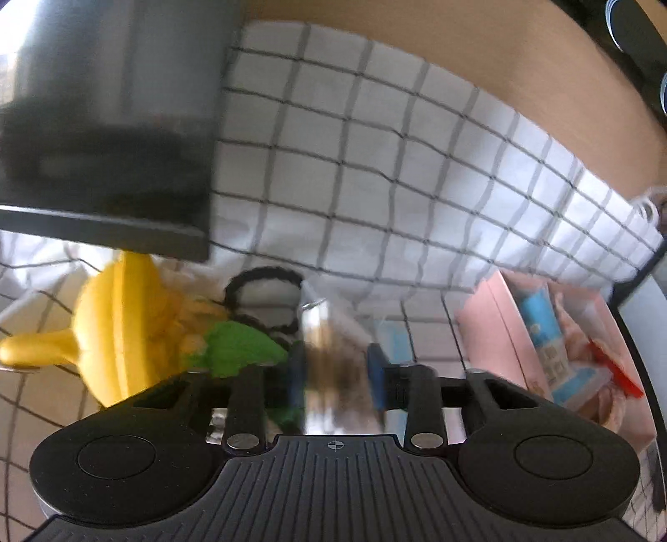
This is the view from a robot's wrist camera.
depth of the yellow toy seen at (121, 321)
10.2 centimetres or so.
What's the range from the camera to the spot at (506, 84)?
The camera is 19.6 centimetres from the spot at (506, 84).
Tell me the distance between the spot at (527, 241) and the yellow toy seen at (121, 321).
Somewhere around 34.3 centimetres.
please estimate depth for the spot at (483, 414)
The depth is 6.6 centimetres.
